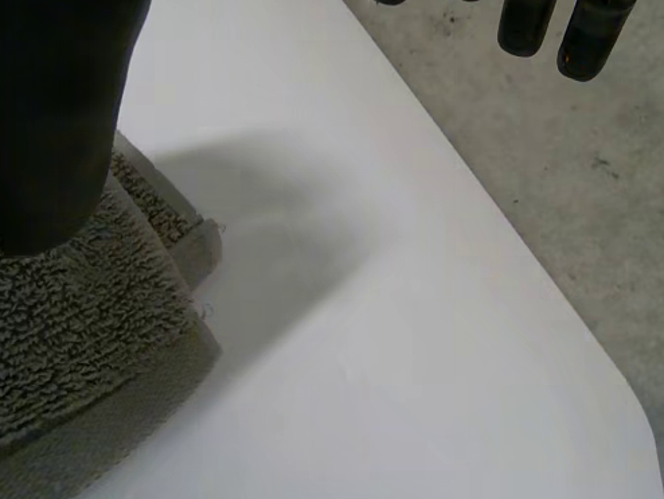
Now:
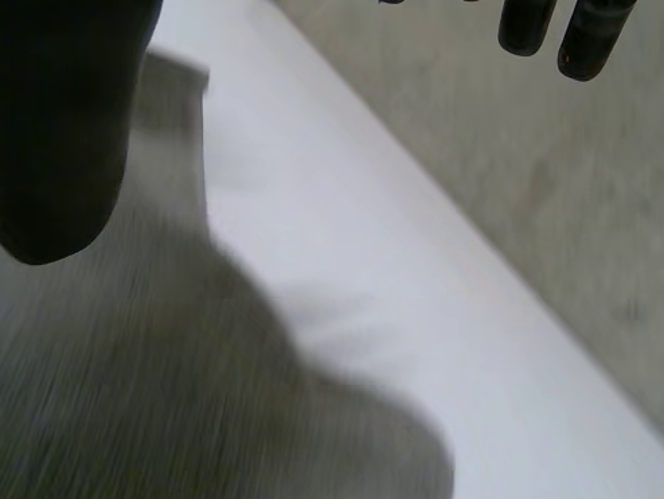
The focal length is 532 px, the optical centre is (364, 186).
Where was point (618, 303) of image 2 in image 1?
[435, 12]
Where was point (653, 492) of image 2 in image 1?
[428, 183]
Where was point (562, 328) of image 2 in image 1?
[373, 43]
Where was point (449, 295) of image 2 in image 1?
out of view
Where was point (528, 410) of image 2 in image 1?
[284, 76]
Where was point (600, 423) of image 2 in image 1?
[386, 119]
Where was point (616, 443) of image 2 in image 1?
[399, 138]
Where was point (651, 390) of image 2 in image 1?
[456, 107]
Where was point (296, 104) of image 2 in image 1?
out of view
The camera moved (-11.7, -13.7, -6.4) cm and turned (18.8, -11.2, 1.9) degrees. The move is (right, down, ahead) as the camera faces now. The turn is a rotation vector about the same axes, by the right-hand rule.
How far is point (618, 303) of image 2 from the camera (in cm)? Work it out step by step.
Match in image 1: (435, 12)
Lens distortion: small
Corrected for the turn = (435, 12) rotated by (-18.8, 11.2, -1.9) degrees = (536, 185)
Shift in y = 185 - 303 = -118 px
Pixels from centre = 185 - 186 = -1 px
Depth = (focal length * move down - pixels from centre * move ahead) / shift = (532 * (-13.7) - (-1) * (-6.4)) / (-118) = (-7288.4 - 6.4) / (-118) = -7294.8 / (-118) = 61.8 cm
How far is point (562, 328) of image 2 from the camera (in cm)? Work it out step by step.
Match in image 1: (373, 43)
Lens distortion: small
Corrected for the turn = (373, 43) rotated by (-18.8, 11.2, -1.9) degrees = (476, 218)
Shift in y = 218 - 328 = -110 px
Pixels from centre = 218 - 186 = 32 px
Depth = (focal length * move down - pixels from centre * move ahead) / shift = (532 * (-13.7) - 32 * (-6.4)) / (-110) = (-7288.4 - (-204.8)) / (-110) = -7083.6 / (-110) = 64.4 cm
